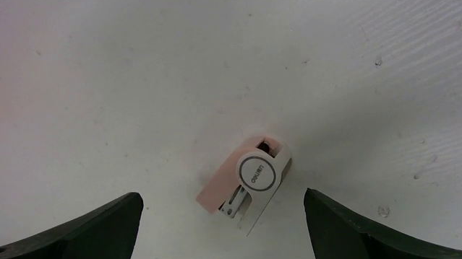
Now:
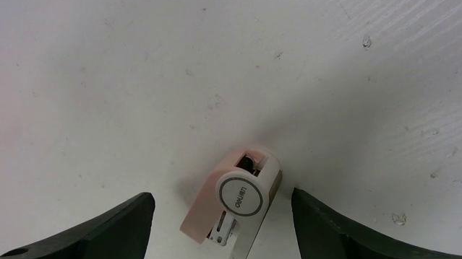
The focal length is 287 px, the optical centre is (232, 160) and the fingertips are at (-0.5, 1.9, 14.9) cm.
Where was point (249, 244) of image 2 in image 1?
[256, 217]
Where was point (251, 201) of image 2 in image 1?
[266, 178]
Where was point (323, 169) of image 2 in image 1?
[327, 162]
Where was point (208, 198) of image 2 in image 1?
[225, 174]
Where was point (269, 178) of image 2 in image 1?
[282, 162]
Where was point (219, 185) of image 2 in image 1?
[240, 161]
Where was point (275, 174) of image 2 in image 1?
[287, 160]
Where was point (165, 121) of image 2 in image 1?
[197, 104]
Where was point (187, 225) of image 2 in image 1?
[203, 196]
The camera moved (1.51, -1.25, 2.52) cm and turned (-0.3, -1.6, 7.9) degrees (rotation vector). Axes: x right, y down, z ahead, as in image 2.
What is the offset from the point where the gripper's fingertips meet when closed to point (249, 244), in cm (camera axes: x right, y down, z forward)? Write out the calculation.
Same point in image 1: (256, 217)
Lens distortion: small
With the camera's turn undone = (256, 217) rotated by (0.3, 1.6, -7.9) degrees = (272, 211)
Disparity in y = 211 − 244 = -33 px
Pixels from centre = 211 − 160 = 51 px
Depth = (focal length × move down − pixels from centre × move ahead) / disparity = (287 × (-1.25) − 51 × 2.52) / (-33) = (-358.75 − 128.52) / (-33) = -487.27 / (-33) = 14.8 cm
Right of the camera = (x − centre x) × depth / focal length = (249 − 232) × 14.8 / 287 = 0.9 cm
Down from the camera = (y − centre y) × depth / focal length = (244 − 160) × 14.8 / 287 = 4.3 cm
From the fingertips = (right, down, depth) − fingertips = (0.9, 4.3, 14.8) − (-0.5, 1.9, 14.9) = (1.4, 2.4, -0.1) cm
Between the fingers? maybe
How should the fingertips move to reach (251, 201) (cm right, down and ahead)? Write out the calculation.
Same point in image 1: (266, 178)
Lens distortion: small
With the camera's turn undone = (266, 178) rotated by (0.3, 1.6, -7.9) degrees = (276, 171)
Disparity in y = 171 − 201 = -30 px
Pixels from centre = 171 − 160 = 11 px
Depth = (focal length × move down − pixels from centre × move ahead) / disparity = (287 × (-1.25) − 11 × 2.52) / (-30) = (-358.75 − 27.72) / (-30) = -386.47 / (-30) = 12.9 cm
Right of the camera = (x − centre x) × depth / focal length = (251 − 232) × 12.9 / 287 = 0.9 cm
Down from the camera = (y − centre y) × depth / focal length = (201 − 160) × 12.9 / 287 = 1.8 cm
From the fingertips = (right, down, depth) − fingertips = (0.9, 1.8, 12.9) − (-0.5, 1.9, 14.9) = (1.4, -0.1, -2.0) cm
Between the fingers? maybe
